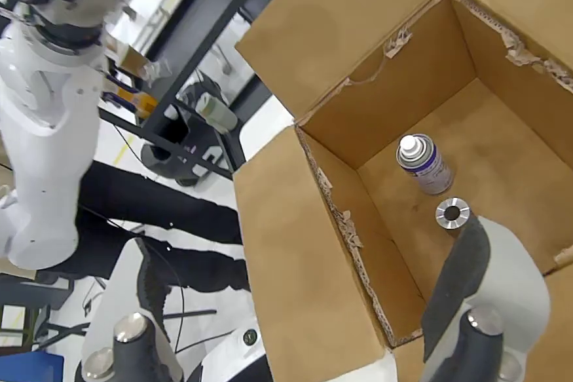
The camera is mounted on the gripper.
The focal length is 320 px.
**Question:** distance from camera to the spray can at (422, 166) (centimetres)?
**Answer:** I'd say 36.4 cm.

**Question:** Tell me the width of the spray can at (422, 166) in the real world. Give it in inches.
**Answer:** About 1.7 in across.

